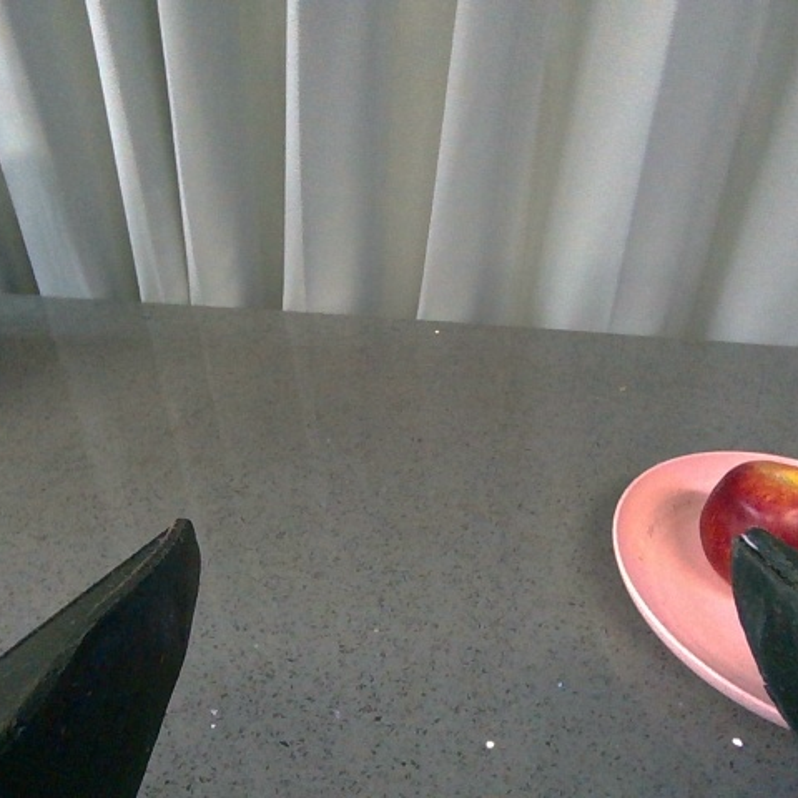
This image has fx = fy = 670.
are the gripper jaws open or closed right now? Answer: The jaws are open, with a wide gap between them.
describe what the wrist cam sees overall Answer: A pink plate with a red and yellow fruit, likely an apple, sits at the right edge of a dark speckled countertop. Pale grey curtains hang behind it. Two dark gripper fingers poke in from the lower left and right.
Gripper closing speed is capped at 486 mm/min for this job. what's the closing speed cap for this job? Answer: 486 mm/min
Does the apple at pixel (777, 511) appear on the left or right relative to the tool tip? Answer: Right
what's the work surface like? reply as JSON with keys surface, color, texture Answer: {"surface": "countertop", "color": "dark grey", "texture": "speckled"}
